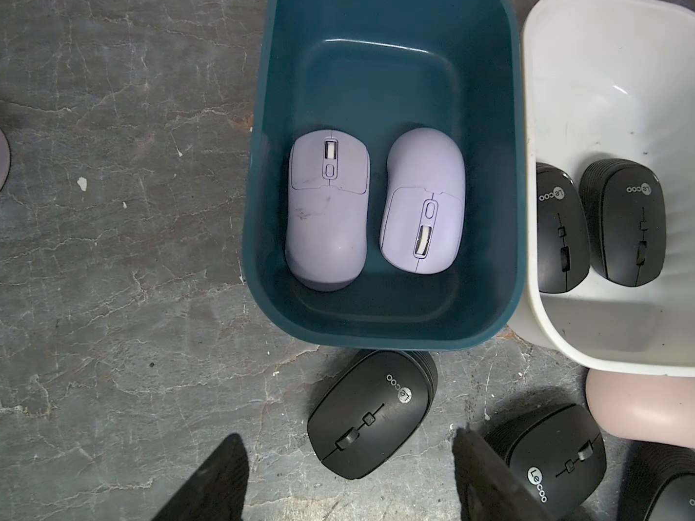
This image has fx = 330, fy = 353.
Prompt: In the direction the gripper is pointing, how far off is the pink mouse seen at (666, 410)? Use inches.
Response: Around 3.8 inches forward.

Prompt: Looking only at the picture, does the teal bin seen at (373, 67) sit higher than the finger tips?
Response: Yes.

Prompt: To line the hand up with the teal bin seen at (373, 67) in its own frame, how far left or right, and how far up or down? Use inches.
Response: Aligning the claw with the teal bin seen at (373, 67) in the gripper's own frame takes 0.7 inches right and 4.2 inches up.

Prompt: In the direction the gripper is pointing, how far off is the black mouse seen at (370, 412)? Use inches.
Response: Around 3.4 inches forward.

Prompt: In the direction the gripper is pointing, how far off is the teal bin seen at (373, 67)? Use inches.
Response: Around 10.0 inches forward.

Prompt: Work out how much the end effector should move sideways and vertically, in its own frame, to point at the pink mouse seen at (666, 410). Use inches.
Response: The sideways and vertical offset from the gripper's axis to the pink mouse seen at (666, 410) is 8.5 inches right and 3.6 inches down.

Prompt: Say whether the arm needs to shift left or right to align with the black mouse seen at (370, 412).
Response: Looks like right.

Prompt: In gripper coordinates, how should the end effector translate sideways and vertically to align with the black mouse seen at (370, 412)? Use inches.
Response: The gripper should go 0.5 inches right and 3.2 inches down.

